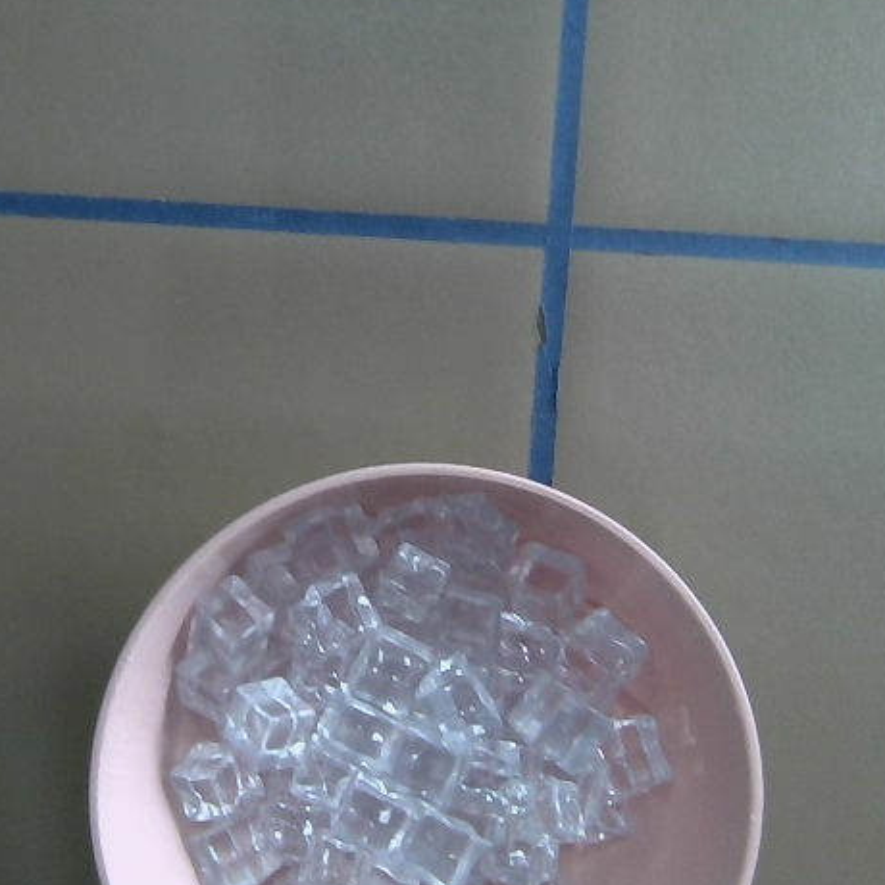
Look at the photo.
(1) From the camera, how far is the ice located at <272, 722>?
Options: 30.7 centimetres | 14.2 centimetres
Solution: 30.7 centimetres
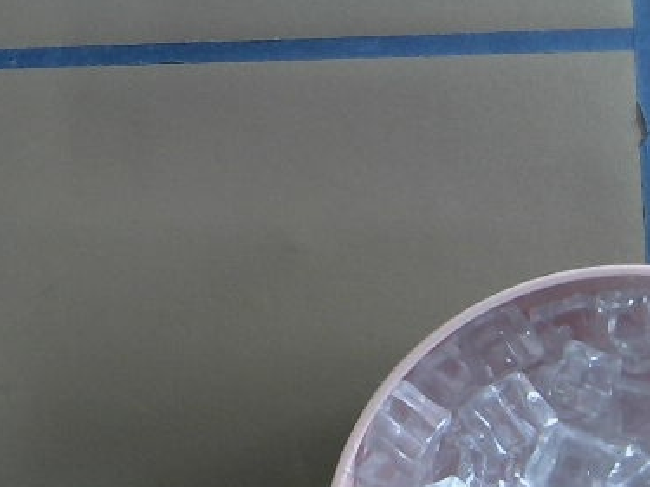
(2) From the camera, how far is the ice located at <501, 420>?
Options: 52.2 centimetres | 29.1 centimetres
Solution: 29.1 centimetres
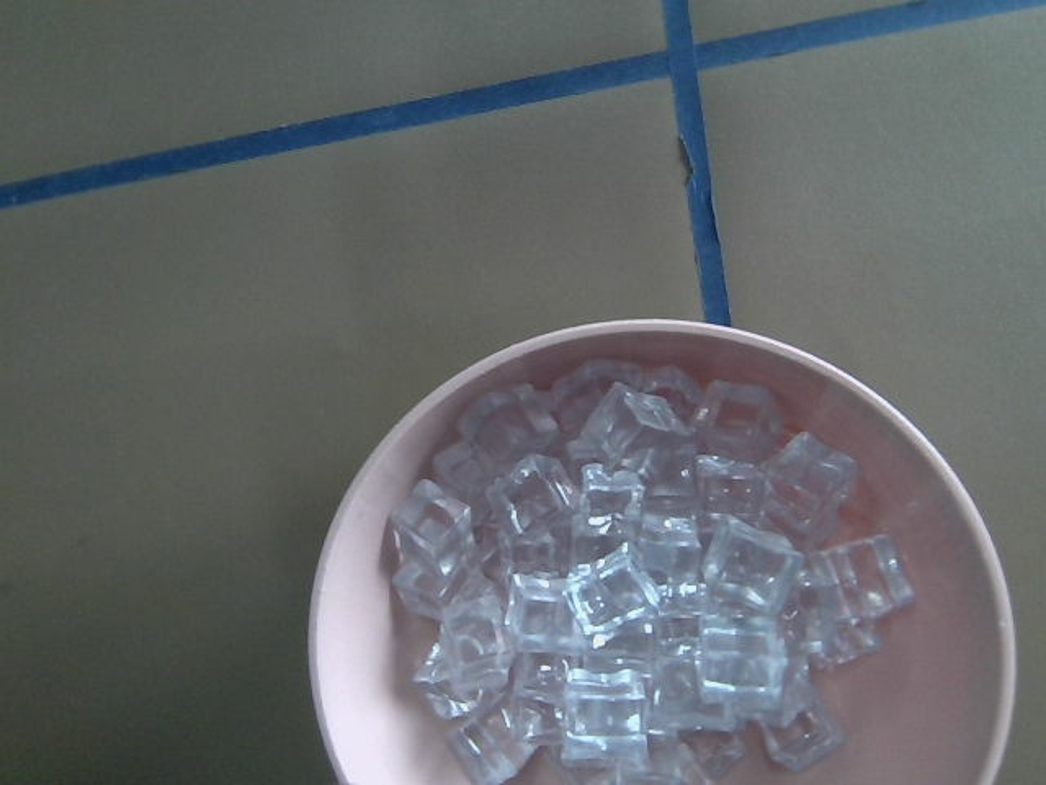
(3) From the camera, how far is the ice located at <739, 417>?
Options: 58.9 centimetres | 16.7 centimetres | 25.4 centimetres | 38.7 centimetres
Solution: 25.4 centimetres
